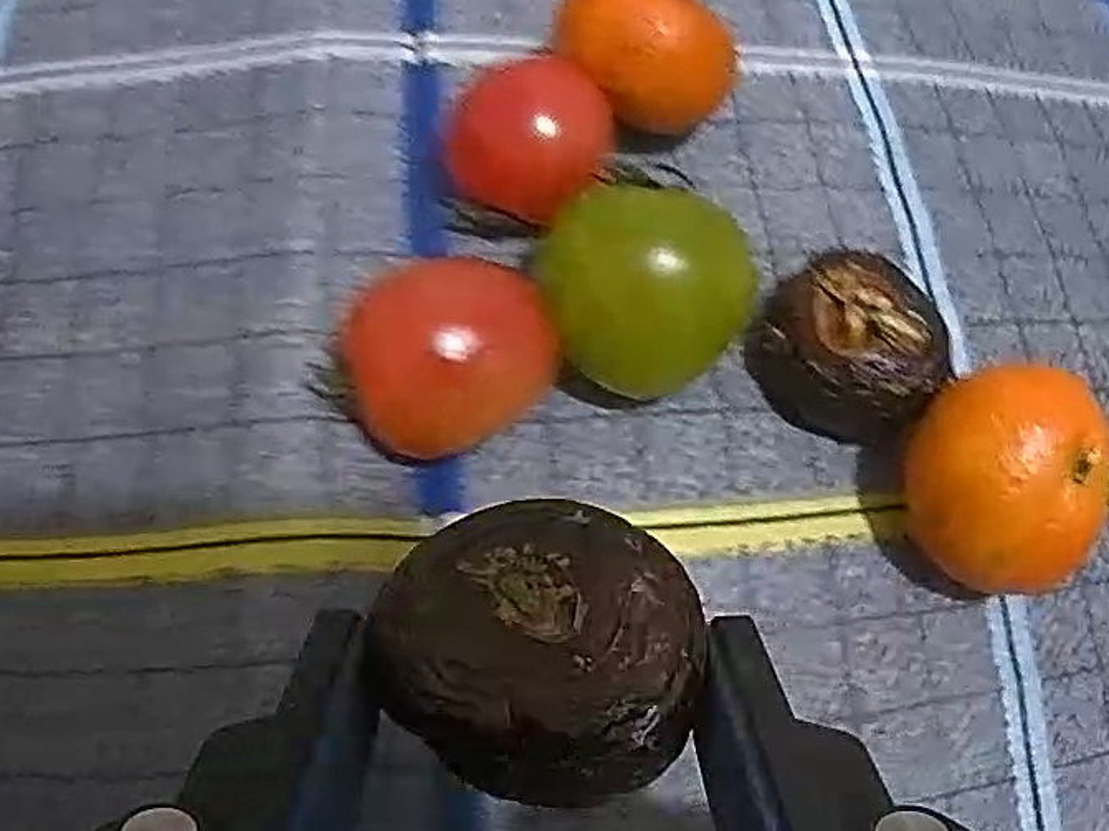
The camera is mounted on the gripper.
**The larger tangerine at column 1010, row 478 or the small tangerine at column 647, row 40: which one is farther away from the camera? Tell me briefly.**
It's the small tangerine.

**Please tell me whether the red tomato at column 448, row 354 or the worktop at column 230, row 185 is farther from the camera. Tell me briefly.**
That would be the worktop.

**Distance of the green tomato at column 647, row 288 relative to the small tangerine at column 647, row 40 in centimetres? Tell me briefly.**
~5cm

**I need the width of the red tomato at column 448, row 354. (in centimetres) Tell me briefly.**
Best guess: 3cm.

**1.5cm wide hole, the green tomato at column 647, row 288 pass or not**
no

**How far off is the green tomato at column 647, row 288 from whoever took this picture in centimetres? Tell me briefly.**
Roughly 16cm.

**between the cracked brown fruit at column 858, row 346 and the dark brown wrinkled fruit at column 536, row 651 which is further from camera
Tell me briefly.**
That would be the cracked brown fruit.

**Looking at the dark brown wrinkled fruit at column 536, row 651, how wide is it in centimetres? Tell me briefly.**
Around 4cm, I'd say.

